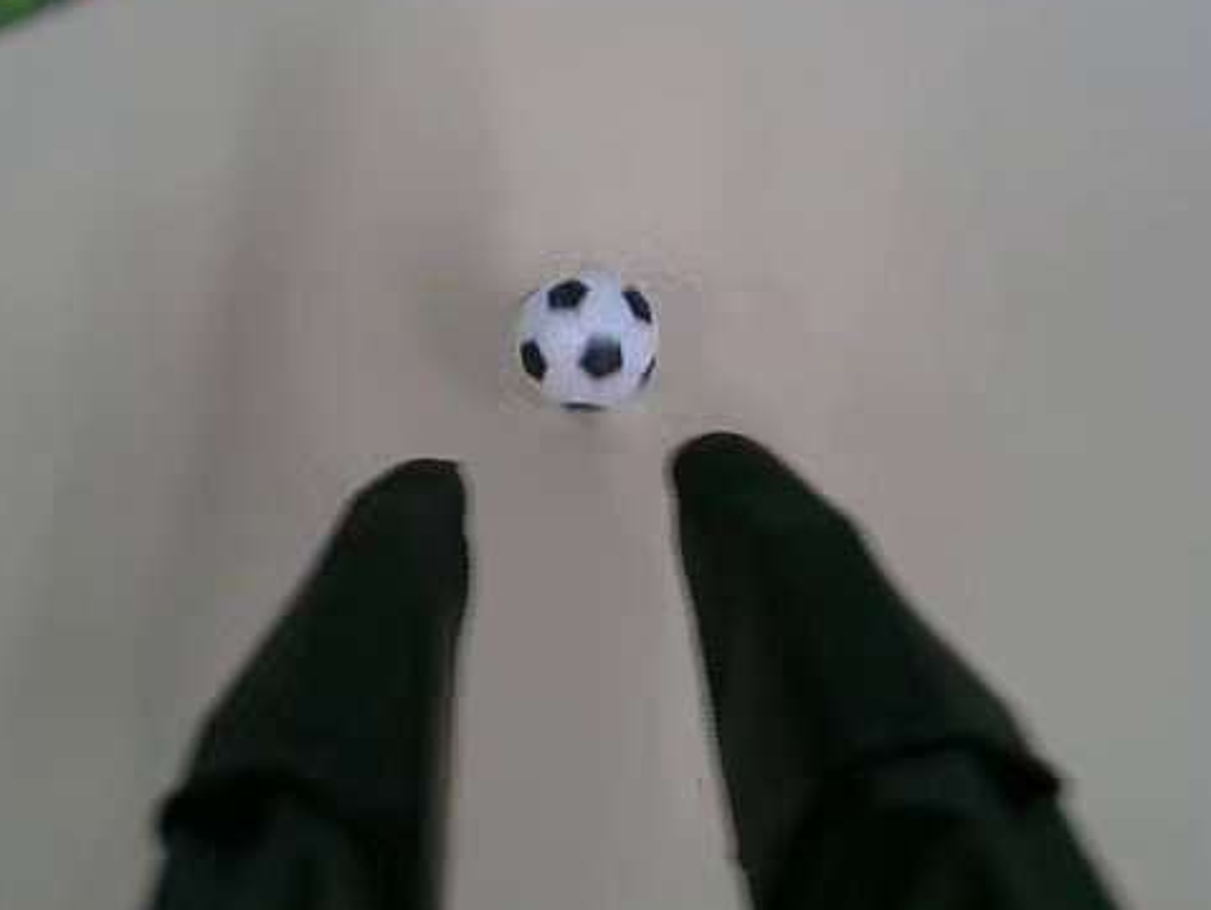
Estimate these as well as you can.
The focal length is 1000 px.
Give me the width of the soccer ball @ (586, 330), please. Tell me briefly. Maybe 25 millimetres.
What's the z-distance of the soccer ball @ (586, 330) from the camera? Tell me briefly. About 179 millimetres from the camera.
